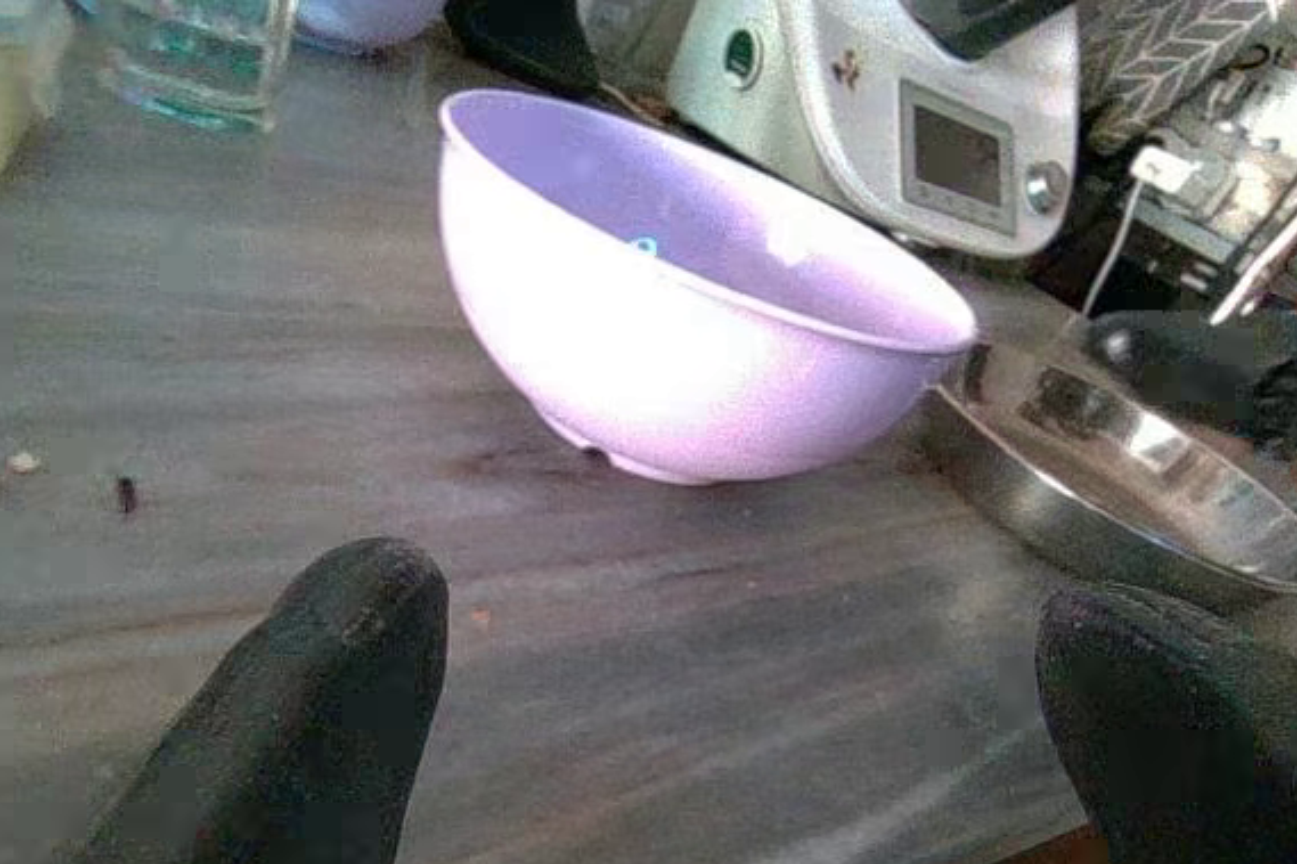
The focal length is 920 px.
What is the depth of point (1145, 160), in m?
0.827
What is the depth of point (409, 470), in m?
0.201
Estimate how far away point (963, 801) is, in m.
0.183
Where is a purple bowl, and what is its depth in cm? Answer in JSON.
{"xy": [682, 283], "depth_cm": 17.0}
